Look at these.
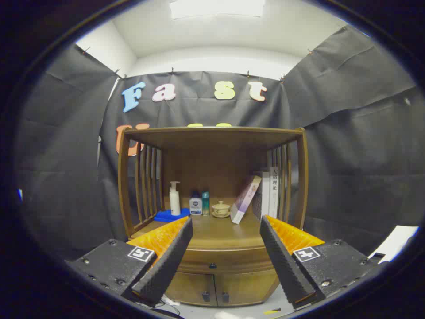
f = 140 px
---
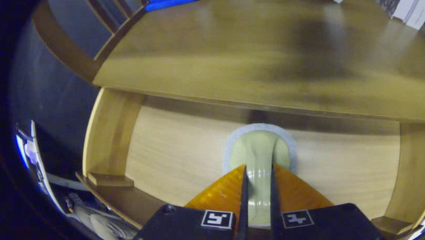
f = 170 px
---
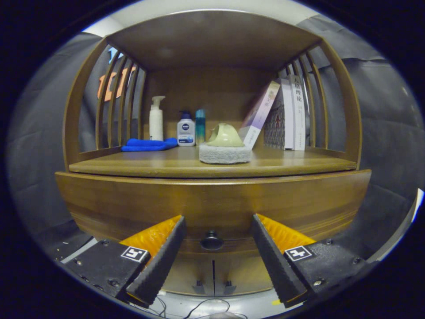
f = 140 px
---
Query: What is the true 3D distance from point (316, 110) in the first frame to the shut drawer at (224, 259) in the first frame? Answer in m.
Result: 1.189 metres
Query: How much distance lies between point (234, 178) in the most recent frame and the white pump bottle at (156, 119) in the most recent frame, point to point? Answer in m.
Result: 0.372 metres
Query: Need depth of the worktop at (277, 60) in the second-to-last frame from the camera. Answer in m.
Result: 0.130 metres
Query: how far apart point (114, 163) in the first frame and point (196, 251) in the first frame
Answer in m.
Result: 1.041 metres
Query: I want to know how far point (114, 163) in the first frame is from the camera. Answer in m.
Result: 0.980 metres
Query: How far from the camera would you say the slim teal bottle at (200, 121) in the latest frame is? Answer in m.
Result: 0.455 metres
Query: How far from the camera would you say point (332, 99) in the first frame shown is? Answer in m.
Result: 0.619 metres
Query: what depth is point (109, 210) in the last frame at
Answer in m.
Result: 0.141 metres
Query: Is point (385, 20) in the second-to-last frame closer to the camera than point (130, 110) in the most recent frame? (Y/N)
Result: Y
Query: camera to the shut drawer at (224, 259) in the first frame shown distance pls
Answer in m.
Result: 0.316 metres
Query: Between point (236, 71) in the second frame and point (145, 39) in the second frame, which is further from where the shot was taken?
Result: point (145, 39) in the second frame
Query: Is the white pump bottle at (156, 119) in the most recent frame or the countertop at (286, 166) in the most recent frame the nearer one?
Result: the countertop
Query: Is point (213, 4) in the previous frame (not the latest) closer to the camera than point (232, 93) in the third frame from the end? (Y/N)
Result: Y
